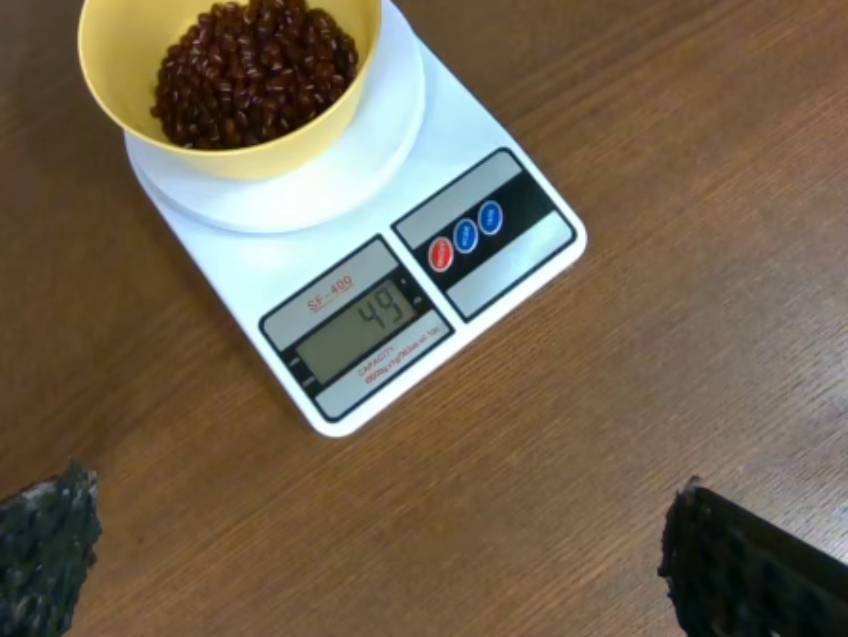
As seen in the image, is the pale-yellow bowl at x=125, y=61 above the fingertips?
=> Yes.
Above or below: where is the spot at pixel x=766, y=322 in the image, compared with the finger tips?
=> Above.
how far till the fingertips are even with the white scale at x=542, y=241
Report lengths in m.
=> Roughly 0.193 m.
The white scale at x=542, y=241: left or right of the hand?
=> Right.
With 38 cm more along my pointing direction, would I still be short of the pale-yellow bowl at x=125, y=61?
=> No.
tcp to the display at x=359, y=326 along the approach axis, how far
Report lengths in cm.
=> Roughly 16.6 cm.
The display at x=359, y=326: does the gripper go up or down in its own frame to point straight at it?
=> Down.
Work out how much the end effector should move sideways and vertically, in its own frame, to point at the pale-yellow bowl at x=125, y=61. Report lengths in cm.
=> Left: 11.2 cm, up: 4.9 cm.
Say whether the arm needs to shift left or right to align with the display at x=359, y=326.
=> Left.
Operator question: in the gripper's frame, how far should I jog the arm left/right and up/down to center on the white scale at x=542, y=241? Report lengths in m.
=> Right: 0.070 m, down: 0.028 m.
